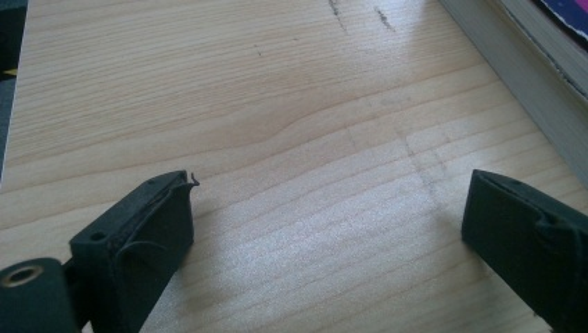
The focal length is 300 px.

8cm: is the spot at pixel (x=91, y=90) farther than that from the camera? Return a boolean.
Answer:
True
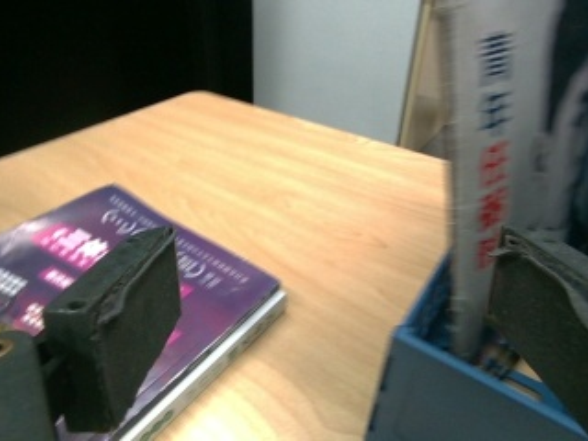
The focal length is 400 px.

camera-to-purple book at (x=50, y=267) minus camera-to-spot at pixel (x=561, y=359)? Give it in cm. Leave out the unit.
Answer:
19.9
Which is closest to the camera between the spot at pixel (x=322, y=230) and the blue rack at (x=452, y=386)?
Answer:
blue rack at (x=452, y=386)
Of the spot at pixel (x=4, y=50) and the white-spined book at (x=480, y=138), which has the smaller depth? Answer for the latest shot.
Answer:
white-spined book at (x=480, y=138)
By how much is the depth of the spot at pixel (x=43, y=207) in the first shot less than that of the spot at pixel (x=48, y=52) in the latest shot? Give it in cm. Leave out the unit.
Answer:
120.6
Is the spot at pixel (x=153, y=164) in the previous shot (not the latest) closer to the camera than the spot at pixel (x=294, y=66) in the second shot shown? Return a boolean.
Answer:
True
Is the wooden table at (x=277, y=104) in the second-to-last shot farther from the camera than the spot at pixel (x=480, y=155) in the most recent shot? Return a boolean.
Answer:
False
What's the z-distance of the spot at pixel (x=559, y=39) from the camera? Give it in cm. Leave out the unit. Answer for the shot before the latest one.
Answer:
9.9
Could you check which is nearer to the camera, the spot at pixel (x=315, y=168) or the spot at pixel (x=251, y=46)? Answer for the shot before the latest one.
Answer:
spot at pixel (x=315, y=168)
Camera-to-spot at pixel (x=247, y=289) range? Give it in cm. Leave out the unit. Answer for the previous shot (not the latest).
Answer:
9.4
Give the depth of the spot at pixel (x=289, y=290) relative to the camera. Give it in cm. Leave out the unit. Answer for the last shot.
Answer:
29.2
